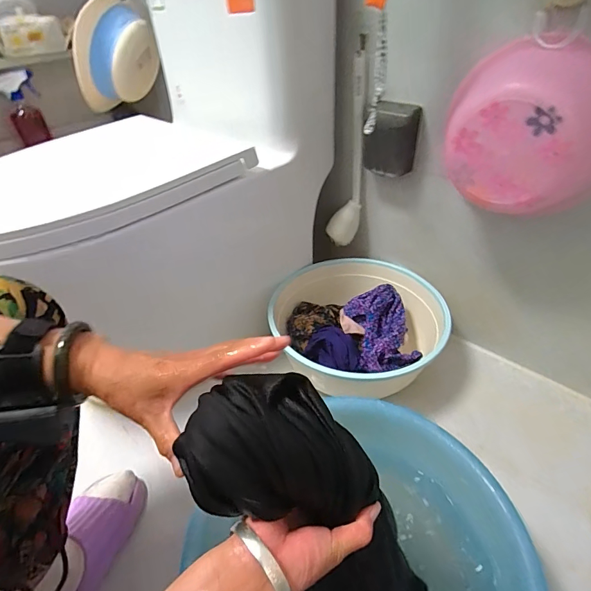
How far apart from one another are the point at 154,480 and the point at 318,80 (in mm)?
827

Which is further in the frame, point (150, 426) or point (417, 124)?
point (417, 124)

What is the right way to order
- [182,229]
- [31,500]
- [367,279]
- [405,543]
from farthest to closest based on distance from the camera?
[367,279] → [182,229] → [405,543] → [31,500]

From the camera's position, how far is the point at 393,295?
82.6cm

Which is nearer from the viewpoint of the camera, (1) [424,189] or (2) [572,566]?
(2) [572,566]

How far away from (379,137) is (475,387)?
0.532 metres

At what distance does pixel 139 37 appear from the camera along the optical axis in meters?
0.930

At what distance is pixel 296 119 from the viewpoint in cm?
84.2

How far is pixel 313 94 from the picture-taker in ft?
2.597

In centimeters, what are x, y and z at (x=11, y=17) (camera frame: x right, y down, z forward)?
(-66.0, -64.8, 88.0)

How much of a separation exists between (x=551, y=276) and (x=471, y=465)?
432 mm

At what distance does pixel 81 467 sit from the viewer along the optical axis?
668 millimetres

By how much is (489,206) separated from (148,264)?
529 millimetres

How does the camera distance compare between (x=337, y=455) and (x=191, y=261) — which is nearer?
(x=337, y=455)

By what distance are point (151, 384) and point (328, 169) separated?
67.3cm

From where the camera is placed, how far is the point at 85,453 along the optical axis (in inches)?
27.08

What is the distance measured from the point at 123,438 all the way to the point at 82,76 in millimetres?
921

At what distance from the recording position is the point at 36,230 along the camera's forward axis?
48.4 centimetres

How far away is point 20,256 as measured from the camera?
0.496 m

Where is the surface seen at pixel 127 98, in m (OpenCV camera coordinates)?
(-0.473, -0.554, 1.063)

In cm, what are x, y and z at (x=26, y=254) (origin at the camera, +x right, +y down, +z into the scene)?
(-35.4, -5.4, 49.8)

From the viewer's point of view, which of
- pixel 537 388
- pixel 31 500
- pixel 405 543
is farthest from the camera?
pixel 537 388

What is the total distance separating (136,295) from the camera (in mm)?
612
